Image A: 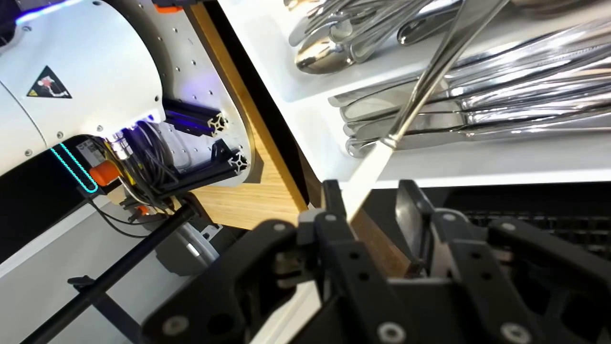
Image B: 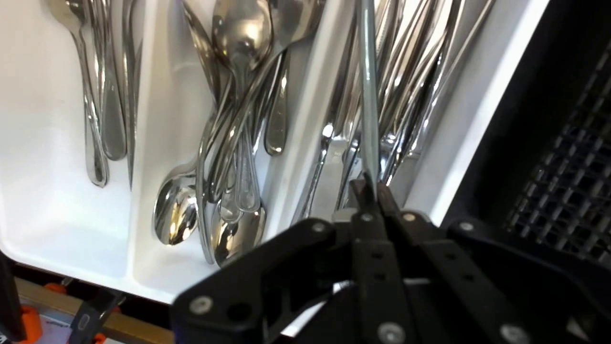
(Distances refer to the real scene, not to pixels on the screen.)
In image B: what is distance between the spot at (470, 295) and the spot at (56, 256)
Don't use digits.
two hundred eighty-five millimetres
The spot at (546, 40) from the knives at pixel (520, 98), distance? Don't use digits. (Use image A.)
forty-one millimetres
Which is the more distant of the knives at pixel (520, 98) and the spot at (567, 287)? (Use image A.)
the knives at pixel (520, 98)
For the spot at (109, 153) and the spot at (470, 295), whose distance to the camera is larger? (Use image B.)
the spot at (109, 153)
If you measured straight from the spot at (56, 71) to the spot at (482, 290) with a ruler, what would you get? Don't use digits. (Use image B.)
two hundred eighty-two millimetres
